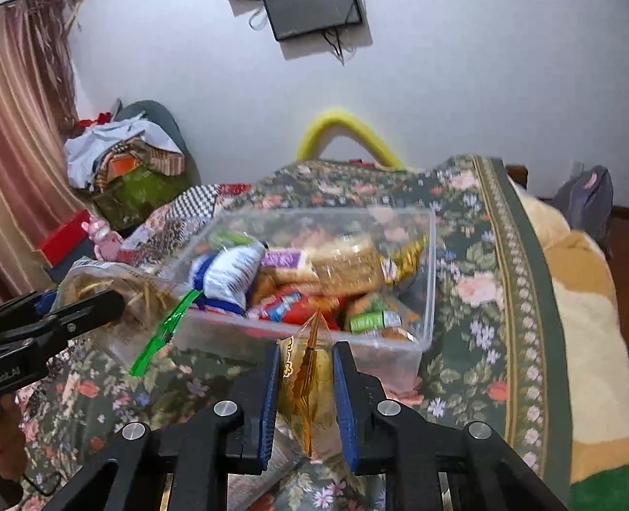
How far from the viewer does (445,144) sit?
126.5 centimetres

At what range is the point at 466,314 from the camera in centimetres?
25.4

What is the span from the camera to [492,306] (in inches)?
9.84

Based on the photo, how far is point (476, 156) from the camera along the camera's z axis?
517mm

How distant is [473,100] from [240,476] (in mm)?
1478

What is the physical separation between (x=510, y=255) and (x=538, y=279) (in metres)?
0.052

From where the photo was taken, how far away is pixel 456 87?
1.074 meters

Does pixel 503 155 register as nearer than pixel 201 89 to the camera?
Yes

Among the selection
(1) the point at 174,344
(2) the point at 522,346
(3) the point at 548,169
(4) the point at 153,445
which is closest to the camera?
(4) the point at 153,445

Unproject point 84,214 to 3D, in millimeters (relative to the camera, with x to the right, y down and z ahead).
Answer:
(-905, -185, 926)

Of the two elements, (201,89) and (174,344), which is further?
(201,89)

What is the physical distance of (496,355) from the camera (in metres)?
0.210

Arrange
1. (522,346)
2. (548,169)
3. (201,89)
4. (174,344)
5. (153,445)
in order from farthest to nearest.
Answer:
(201,89) > (548,169) > (174,344) > (522,346) > (153,445)

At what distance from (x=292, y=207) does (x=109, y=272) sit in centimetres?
34.3

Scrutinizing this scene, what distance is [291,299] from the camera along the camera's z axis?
0.828 feet

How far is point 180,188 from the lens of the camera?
1.634m

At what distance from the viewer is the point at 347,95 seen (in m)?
1.251

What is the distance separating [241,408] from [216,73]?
1655 millimetres

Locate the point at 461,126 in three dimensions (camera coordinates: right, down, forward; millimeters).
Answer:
(680, -606, 1185)

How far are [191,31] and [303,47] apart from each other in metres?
0.625

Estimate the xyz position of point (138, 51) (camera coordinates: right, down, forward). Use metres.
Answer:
(-1.016, -1.252, 1.249)

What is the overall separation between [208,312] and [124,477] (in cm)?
19.2

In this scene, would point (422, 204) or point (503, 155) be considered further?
point (503, 155)
